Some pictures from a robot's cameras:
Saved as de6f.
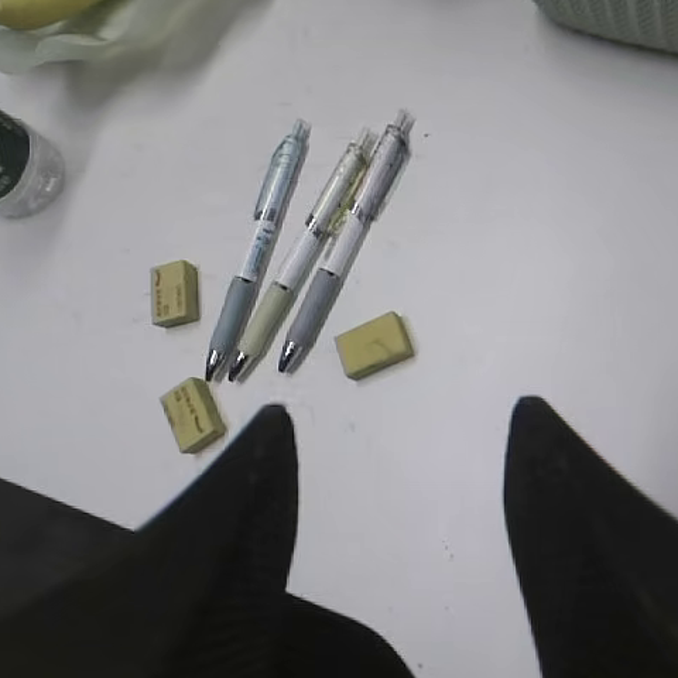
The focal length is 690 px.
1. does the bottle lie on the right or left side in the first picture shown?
Left.
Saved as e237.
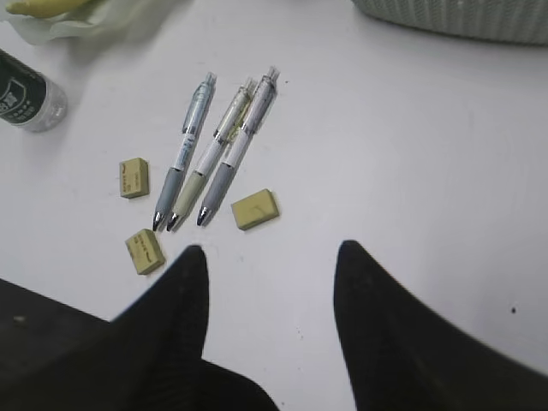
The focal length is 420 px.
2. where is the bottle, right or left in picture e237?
Left.
